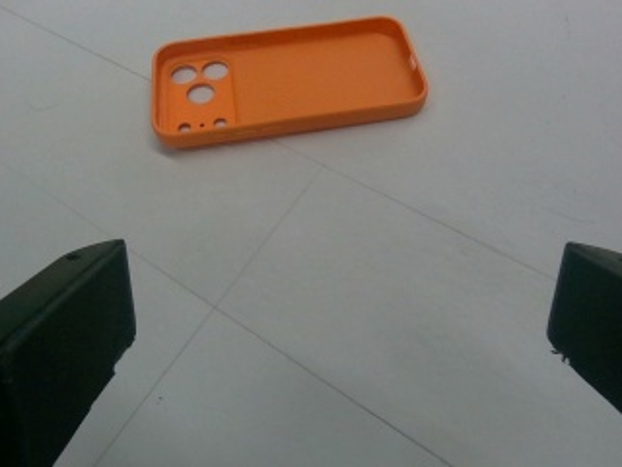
pixel column 179, row 322 depth from viewpoint - 191 millimeters.
closest to lens, pixel column 65, row 86 or pixel column 403, row 329 - Pixel column 403, row 329.
deeper object, pixel column 440, row 133 vs pixel column 432, row 353 - Pixel column 440, row 133.
depth of pixel column 208, row 76 - 262 millimeters.
pixel column 372, row 57 depth estimate - 260 millimeters.
